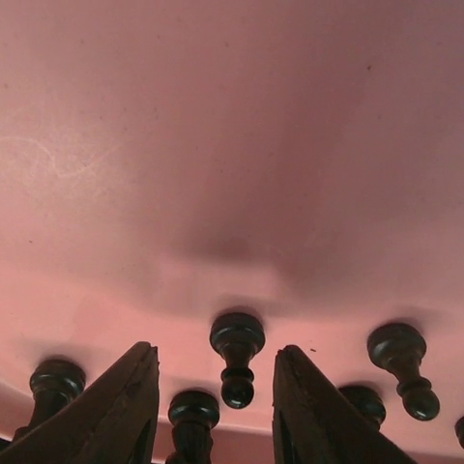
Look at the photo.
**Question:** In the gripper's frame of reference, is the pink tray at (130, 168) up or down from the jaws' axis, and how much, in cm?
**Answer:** You'd move 5 cm up.

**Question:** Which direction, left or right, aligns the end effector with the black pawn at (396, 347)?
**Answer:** Should be right.

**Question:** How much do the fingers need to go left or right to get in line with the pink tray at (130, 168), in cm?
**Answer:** Approximately 2 cm left.

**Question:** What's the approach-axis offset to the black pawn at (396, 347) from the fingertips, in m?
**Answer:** Roughly 0.01 m ahead of the tips.

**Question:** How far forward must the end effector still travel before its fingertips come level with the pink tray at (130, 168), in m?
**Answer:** Around 0.01 m forward.

